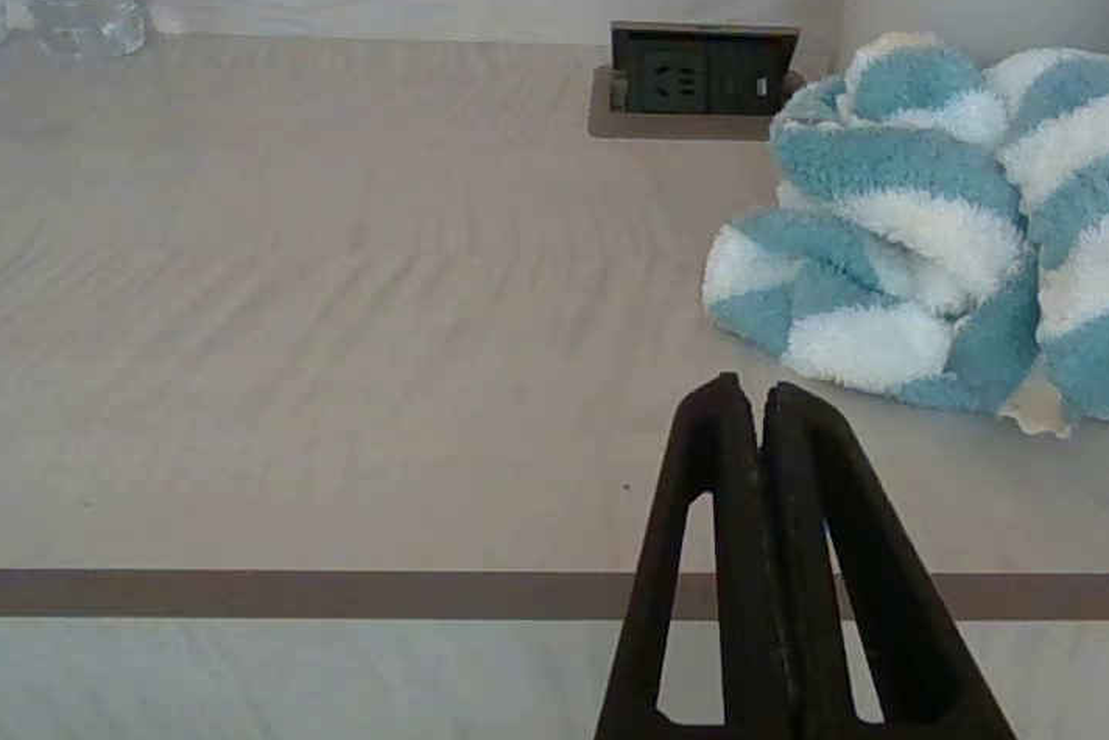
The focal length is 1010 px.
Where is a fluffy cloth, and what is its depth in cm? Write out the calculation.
Location: (1031, 254)
Edge pixels: (982, 411), (1065, 50)
Size in pixels = √((1065 - 982)² + (411 - 50)²) = 370 px
Physical size ≈ 13.7 cm
Distance from the camera = focal length × physical size / size in pixels = 1010 × 13.7 / 370 = 37.4 cm
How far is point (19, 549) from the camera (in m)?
0.31
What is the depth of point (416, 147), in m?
0.57
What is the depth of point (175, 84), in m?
0.63
